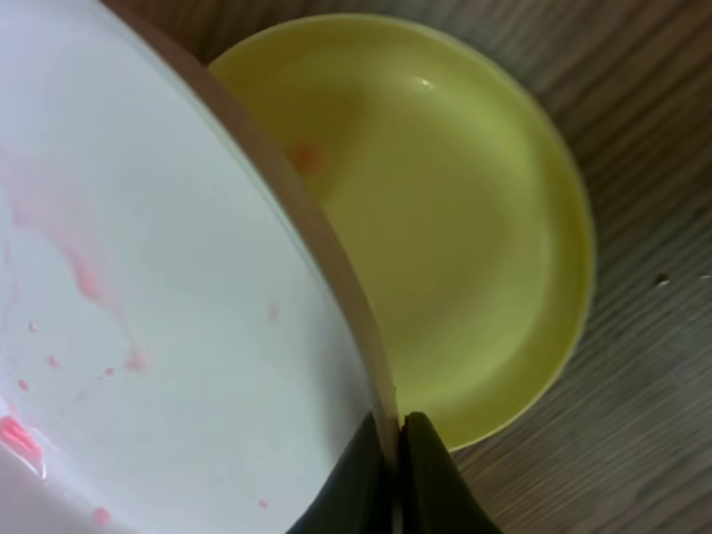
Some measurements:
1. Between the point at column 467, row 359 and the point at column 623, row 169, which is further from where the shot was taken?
point at column 467, row 359
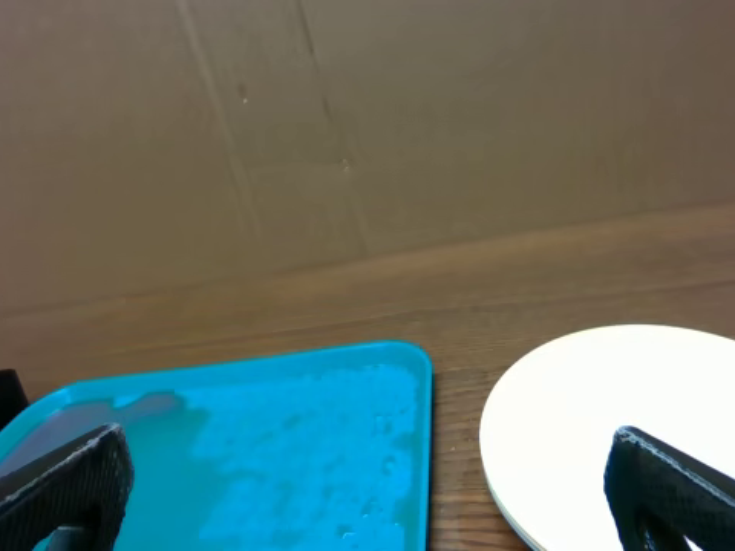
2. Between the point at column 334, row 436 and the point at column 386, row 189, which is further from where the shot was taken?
point at column 386, row 189
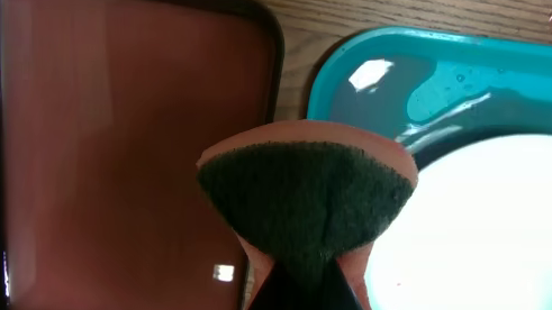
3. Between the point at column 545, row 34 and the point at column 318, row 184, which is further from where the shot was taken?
point at column 545, row 34
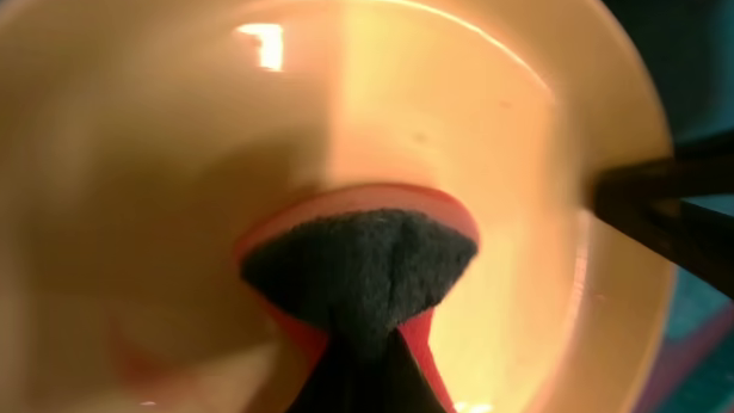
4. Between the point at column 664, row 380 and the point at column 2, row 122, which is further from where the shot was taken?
point at column 664, row 380
